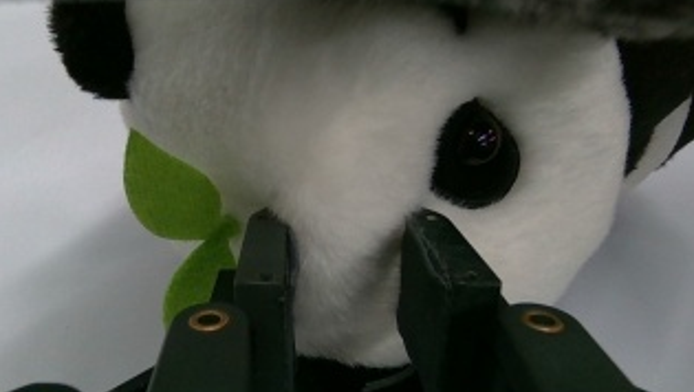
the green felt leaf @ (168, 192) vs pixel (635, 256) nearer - the green felt leaf @ (168, 192)
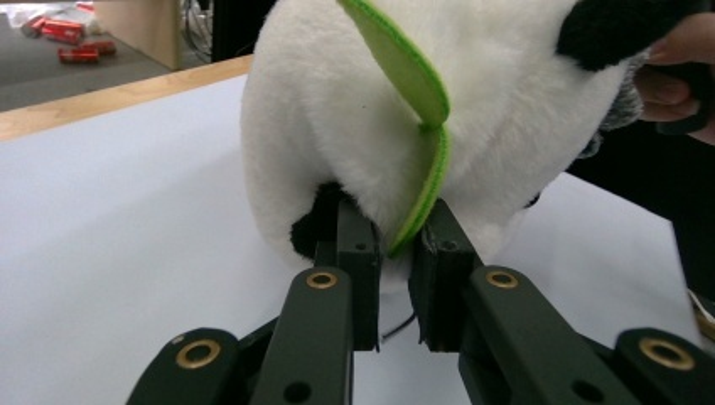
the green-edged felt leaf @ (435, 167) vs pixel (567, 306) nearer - the green-edged felt leaf @ (435, 167)
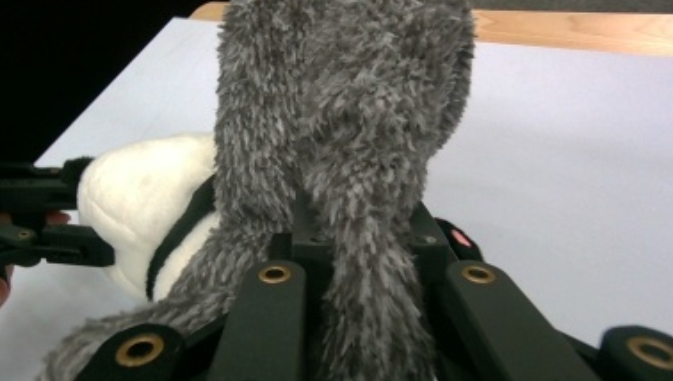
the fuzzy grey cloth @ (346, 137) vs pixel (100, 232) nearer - the fuzzy grey cloth @ (346, 137)
